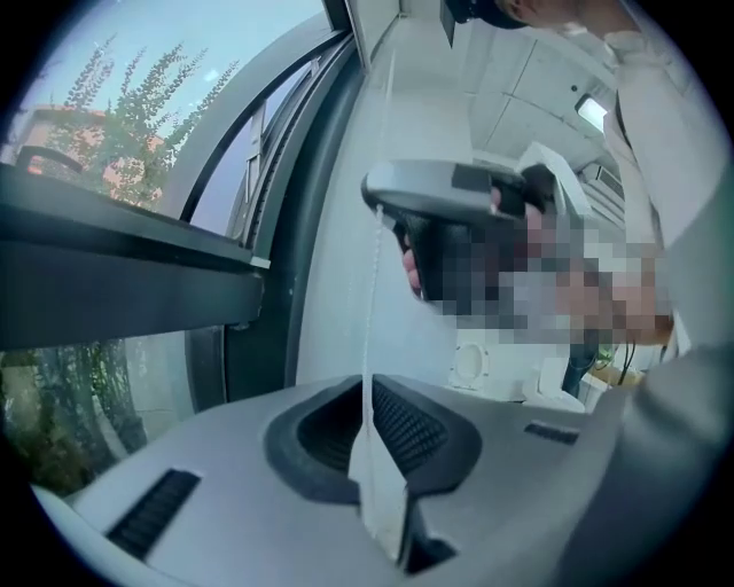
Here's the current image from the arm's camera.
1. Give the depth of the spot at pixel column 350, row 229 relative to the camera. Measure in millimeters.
247
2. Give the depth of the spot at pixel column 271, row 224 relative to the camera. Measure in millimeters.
199
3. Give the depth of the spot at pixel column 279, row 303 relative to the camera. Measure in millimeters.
222
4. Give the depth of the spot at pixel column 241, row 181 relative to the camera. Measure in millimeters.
233
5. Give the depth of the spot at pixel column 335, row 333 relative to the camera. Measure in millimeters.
246
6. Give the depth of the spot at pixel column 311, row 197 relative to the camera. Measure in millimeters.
221
